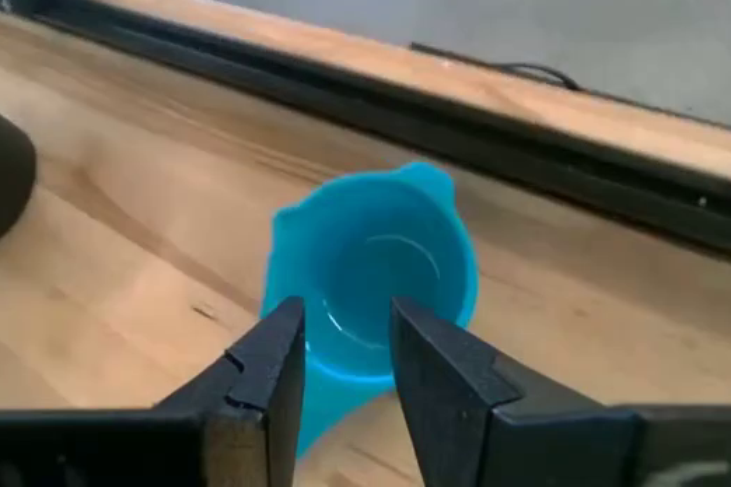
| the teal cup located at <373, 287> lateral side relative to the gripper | Right |
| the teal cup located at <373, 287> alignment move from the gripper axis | 0.6 inches to the right, 1.0 inches down |
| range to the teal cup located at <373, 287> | 6.9 inches |
